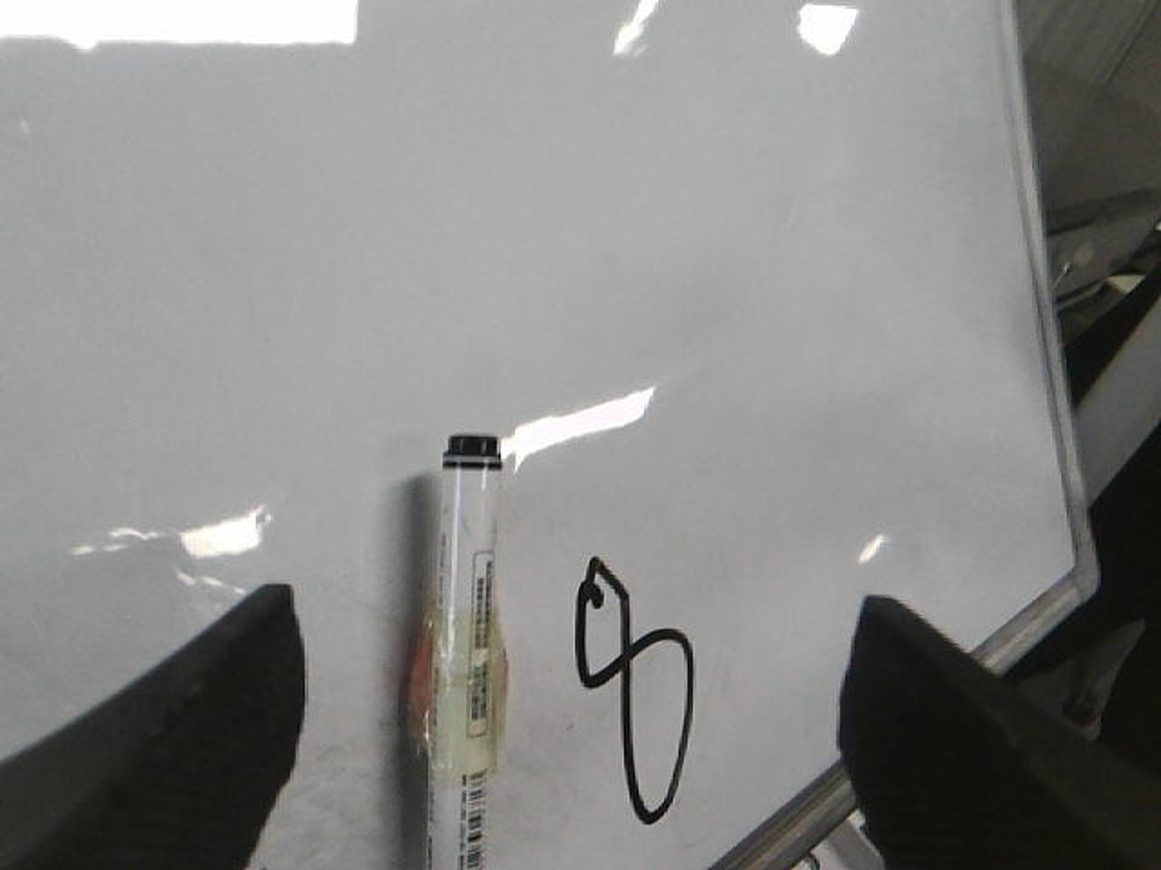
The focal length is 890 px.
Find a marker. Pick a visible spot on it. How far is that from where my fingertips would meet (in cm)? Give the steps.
Where the fingertips would meet: at (578, 652), depth ≈ 11.6 cm
Marker: at (465, 720), depth ≈ 20.7 cm
Ahead = object depth - fingertip depth = 20.7 - 11.6 = 9.1 cm
Right of the fingertips ≈ -2.6 cm
Down from the fingertips ≈ 4.1 cm
Straight-line distance = sqrt(ahead^2 + right^2 + down^2) = sqrt(9.1^2 + (-2.6)^2 + 4.1^2) = 10.3 cm
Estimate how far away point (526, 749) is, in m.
0.238
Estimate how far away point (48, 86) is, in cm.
16.8
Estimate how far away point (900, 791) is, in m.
0.098
